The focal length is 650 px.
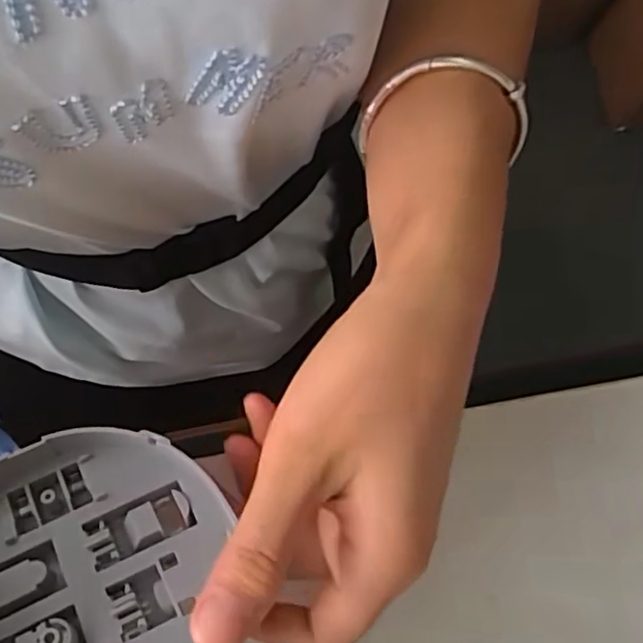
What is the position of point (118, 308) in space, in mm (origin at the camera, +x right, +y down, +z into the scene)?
(-114, -7, 350)

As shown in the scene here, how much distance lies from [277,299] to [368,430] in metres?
0.225

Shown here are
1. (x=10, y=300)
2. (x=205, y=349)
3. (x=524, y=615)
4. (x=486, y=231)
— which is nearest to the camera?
(x=486, y=231)

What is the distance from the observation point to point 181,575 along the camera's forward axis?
0.195 meters

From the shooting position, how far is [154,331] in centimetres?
36.8

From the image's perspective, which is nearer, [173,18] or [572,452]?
[173,18]

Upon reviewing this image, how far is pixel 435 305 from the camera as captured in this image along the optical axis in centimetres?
19.1

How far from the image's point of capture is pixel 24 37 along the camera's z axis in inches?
6.42

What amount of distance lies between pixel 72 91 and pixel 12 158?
1.25 inches

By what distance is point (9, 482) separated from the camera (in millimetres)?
207

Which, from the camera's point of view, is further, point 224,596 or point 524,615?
point 524,615

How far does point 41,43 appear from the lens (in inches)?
6.59

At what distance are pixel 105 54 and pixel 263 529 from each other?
0.137 meters

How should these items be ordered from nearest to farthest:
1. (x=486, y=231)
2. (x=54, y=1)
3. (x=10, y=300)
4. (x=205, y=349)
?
(x=54, y=1) < (x=486, y=231) < (x=10, y=300) < (x=205, y=349)

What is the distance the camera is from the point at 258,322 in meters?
0.399

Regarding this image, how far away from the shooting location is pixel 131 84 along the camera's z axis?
191 mm

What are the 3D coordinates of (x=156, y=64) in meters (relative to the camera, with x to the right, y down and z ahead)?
(-0.048, -0.073, 0.188)

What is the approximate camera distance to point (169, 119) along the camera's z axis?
0.212 metres

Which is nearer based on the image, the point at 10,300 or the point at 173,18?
the point at 173,18

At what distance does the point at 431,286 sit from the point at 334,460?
0.184 feet

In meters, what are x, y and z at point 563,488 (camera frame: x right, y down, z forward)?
(0.096, 0.069, 0.276)

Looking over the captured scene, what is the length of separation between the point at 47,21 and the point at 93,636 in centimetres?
17.3
